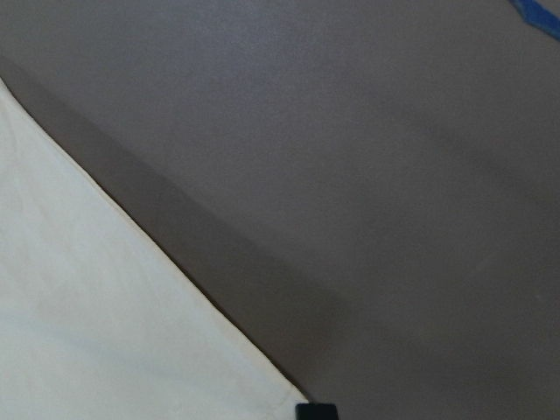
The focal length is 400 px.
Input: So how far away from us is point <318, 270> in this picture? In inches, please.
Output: 7.4 in
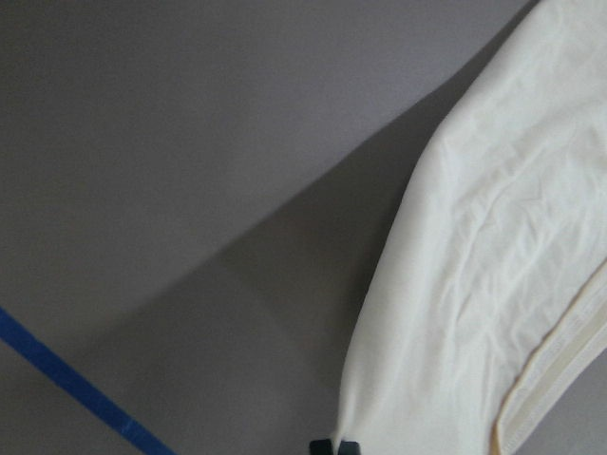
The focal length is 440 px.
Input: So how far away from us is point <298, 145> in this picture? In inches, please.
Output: 10.3 in
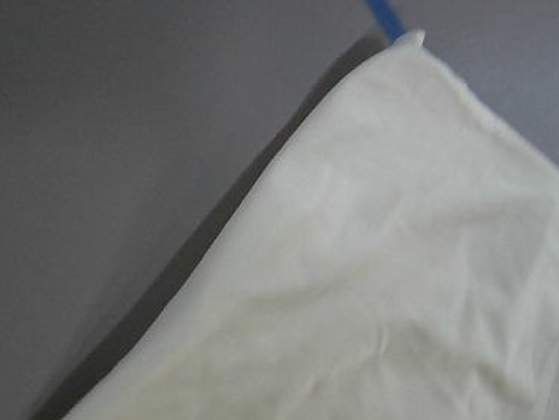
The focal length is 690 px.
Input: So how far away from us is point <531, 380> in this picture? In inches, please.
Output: 13.3 in
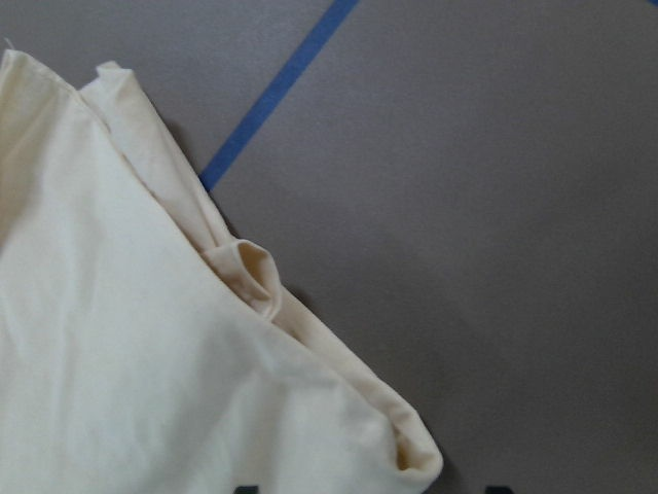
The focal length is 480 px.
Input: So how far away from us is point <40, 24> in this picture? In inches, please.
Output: 10.5 in
